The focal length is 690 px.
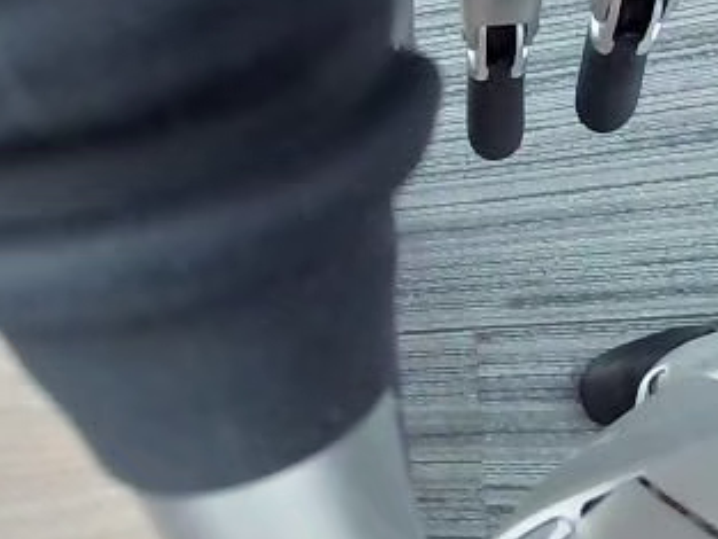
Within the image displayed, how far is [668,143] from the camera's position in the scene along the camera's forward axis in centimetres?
57.1

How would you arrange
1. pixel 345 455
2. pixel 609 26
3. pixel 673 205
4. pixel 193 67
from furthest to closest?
pixel 673 205, pixel 609 26, pixel 345 455, pixel 193 67

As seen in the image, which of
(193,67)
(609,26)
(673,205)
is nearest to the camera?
(193,67)

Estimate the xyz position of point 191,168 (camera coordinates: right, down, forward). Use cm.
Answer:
(-1.2, -0.7, 4.9)

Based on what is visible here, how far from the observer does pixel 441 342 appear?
61.1 cm

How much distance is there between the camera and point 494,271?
0.60 metres

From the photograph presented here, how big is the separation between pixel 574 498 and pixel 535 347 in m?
0.49

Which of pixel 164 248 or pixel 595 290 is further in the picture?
pixel 595 290

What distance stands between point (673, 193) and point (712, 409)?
512 mm

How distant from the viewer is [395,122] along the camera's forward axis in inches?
2.25

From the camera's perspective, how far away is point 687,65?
576mm

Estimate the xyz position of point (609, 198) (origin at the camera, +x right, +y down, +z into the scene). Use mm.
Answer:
(211, -60, 581)

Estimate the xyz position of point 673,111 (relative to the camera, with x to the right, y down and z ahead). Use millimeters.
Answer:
(262, -132, 574)

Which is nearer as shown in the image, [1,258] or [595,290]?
[1,258]

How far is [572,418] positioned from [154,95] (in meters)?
0.57

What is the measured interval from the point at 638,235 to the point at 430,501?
0.939 ft

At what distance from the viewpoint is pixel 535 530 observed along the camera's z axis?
11.3 cm

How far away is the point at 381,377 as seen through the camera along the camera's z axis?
68 mm

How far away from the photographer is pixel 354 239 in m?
0.06

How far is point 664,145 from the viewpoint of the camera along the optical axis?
22.54 inches

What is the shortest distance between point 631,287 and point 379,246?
1.804 ft

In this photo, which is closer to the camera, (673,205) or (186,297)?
(186,297)
